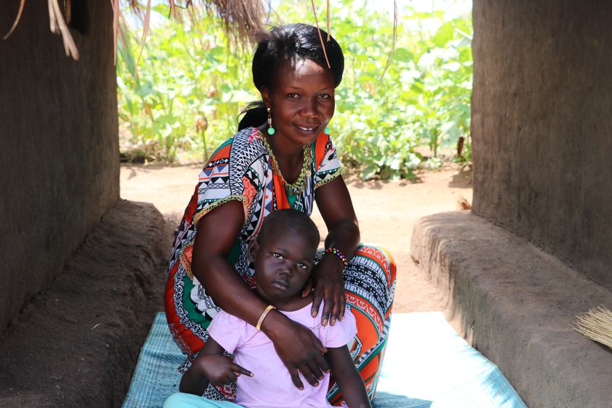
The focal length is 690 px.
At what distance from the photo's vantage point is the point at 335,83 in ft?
7.79

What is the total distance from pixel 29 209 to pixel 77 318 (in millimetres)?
432

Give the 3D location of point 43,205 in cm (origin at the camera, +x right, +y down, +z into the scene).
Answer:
(-101, 1, 267)

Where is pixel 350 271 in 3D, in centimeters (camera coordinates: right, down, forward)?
(15, 23, 237)

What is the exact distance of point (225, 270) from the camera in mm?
2002

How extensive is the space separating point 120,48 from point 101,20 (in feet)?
3.43

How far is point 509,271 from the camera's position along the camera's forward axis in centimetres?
311

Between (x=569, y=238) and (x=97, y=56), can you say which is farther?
(x=97, y=56)

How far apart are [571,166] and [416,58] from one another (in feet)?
15.5

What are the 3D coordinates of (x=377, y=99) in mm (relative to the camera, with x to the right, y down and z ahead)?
(810, -1182, 7793)

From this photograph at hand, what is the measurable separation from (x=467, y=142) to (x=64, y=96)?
4909 millimetres

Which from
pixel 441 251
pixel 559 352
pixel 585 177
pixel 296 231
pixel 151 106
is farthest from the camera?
pixel 151 106

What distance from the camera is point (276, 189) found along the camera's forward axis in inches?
92.0

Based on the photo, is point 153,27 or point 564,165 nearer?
point 564,165

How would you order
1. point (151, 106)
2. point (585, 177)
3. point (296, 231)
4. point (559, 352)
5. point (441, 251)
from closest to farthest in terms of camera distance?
point (296, 231), point (559, 352), point (585, 177), point (441, 251), point (151, 106)

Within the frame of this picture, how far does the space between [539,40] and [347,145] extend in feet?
13.4

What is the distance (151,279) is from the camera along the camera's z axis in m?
3.50

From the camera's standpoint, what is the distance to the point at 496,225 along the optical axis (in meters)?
3.84

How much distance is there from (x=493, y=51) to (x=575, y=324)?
1.92 metres

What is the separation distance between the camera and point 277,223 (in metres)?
1.91

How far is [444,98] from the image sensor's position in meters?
6.84

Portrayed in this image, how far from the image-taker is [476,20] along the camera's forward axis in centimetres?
418

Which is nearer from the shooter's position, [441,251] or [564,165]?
[564,165]
